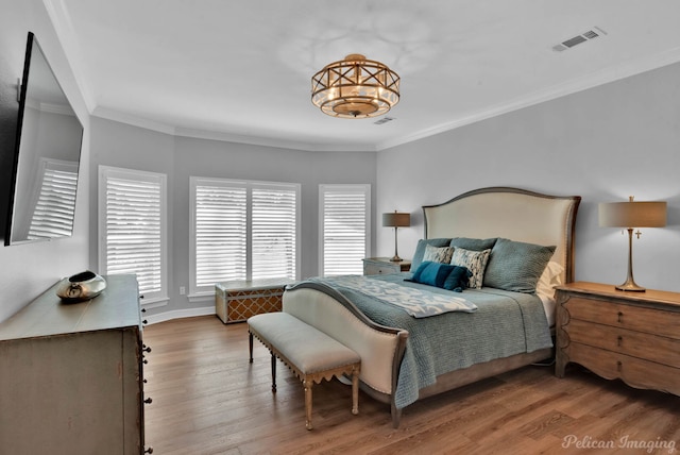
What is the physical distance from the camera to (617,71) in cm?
326

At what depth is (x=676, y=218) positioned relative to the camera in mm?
2953

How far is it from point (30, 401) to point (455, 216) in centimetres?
446

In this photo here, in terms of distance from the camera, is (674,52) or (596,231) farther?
(596,231)

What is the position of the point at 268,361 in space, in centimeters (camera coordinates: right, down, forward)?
(-71, 134, 362)

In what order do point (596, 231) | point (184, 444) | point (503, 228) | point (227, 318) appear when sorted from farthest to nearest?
point (227, 318) → point (503, 228) → point (596, 231) → point (184, 444)

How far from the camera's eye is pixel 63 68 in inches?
107

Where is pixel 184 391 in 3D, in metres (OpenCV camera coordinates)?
(-1.28, 1.34, 2.98)

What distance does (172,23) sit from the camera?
2549 mm

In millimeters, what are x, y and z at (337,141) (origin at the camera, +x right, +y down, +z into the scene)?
(-44, -1428, 6074)

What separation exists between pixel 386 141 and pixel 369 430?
181 inches

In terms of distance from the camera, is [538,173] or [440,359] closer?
[440,359]

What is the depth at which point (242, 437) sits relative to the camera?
235cm

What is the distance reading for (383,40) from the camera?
2.73 meters

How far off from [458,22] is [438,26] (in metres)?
0.13

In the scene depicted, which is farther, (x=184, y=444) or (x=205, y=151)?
(x=205, y=151)

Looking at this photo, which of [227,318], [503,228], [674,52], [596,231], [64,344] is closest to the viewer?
[64,344]

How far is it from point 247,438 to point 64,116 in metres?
2.22

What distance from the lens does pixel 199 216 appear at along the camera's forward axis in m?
5.36

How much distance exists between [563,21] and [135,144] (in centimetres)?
478

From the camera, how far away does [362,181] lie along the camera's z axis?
6.33m

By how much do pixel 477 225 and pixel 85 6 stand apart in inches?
165

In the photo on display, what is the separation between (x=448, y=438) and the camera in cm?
233
